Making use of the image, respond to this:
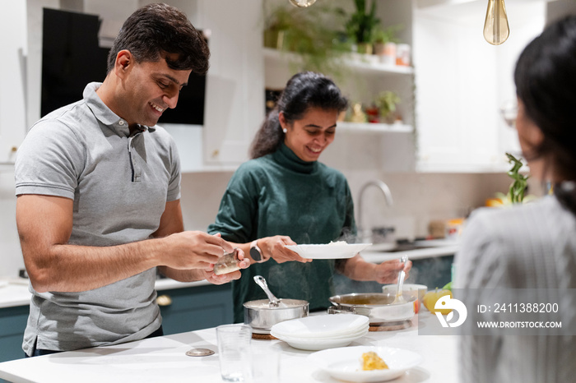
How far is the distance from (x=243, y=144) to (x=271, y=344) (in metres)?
2.03

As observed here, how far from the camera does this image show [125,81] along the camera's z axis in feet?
5.39

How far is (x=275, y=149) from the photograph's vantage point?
7.57 ft

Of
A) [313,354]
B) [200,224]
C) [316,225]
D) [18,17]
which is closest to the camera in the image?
[313,354]

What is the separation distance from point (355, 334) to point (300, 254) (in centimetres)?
32

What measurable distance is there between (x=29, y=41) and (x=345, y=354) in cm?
232

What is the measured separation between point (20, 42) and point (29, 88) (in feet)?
0.75

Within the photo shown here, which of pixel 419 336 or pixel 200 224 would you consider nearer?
pixel 419 336

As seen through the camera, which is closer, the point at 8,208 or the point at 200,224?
the point at 8,208

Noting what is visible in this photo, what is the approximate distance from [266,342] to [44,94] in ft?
5.85

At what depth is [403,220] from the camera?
4703 mm

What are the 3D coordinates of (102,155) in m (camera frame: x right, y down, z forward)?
(-0.51, -0.10, 1.59)

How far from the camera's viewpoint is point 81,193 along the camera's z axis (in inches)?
60.8

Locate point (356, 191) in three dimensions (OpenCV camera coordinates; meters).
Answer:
(0.53, 0.00, 4.44)

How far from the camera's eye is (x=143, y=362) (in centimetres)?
142

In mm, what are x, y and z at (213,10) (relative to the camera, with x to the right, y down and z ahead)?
(-423, -1030, 3291)

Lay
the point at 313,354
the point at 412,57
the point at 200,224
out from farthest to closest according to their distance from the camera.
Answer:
the point at 412,57
the point at 200,224
the point at 313,354

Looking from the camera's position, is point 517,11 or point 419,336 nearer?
point 419,336

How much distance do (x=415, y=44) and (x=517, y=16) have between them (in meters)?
0.93

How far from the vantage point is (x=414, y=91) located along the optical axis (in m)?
4.30

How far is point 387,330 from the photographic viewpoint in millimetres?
1702

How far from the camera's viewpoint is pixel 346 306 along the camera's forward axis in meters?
1.72

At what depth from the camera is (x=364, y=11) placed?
13.7 ft
